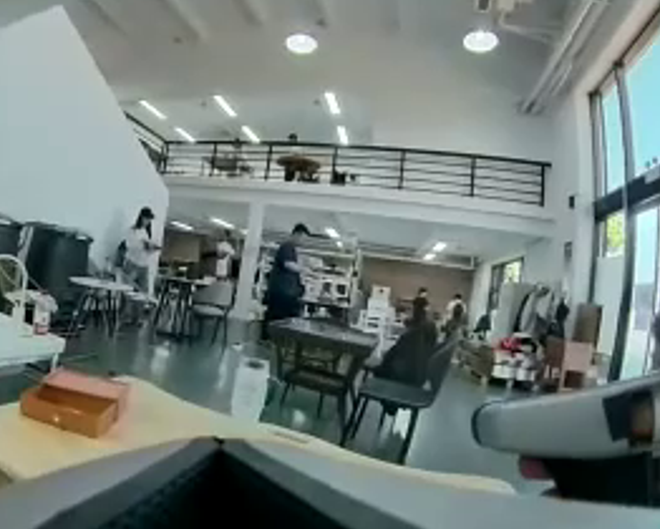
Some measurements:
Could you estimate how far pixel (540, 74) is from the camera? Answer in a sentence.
From where the picture was taken, pixel (540, 74) is about 6.402 metres away.
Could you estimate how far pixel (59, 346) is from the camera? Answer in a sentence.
From where the picture was taken, pixel (59, 346) is about 1.293 metres away.
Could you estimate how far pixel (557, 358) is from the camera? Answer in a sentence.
From where the picture was taken, pixel (557, 358) is about 4.807 metres away.
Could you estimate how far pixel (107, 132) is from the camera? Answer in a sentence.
From where the picture was taken, pixel (107, 132) is about 3.853 metres away.
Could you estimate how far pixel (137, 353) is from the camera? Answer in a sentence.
From where the picture was taken, pixel (137, 353) is about 3.123 metres away.
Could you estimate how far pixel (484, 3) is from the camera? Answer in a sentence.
From where the picture was taken, pixel (484, 3) is about 4.352 metres away.
